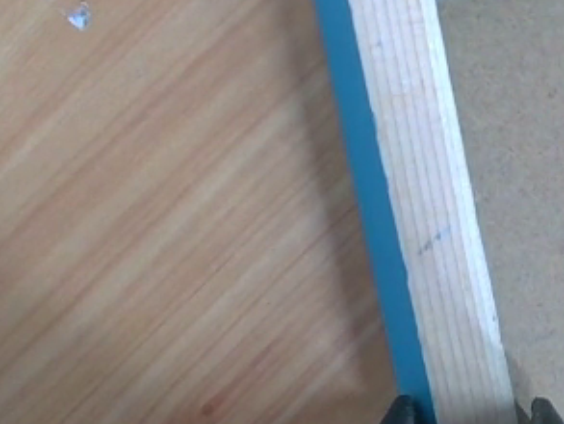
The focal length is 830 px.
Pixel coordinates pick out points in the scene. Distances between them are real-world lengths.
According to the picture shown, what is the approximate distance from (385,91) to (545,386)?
60mm

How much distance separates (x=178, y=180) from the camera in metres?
0.144

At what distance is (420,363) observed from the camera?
13.7 centimetres

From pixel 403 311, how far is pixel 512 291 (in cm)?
2.2

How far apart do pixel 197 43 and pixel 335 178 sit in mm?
31

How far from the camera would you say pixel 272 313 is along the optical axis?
146mm

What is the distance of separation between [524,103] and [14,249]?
0.087m

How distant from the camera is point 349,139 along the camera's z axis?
14.5cm

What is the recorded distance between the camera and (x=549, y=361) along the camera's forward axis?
0.146 m

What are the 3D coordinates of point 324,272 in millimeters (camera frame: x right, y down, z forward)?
(8, 11, 147)

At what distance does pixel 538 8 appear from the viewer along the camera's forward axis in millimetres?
149

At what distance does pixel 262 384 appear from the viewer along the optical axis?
14.5 cm

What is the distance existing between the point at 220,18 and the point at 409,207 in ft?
0.143

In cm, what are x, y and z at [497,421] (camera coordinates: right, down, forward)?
(3.6, 3.5, 13.5)

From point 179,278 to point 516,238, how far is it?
0.191ft

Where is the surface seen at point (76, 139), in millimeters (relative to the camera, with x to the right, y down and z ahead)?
(-31, -11, 142)

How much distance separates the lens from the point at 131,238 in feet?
0.469

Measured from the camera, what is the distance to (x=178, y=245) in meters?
0.144
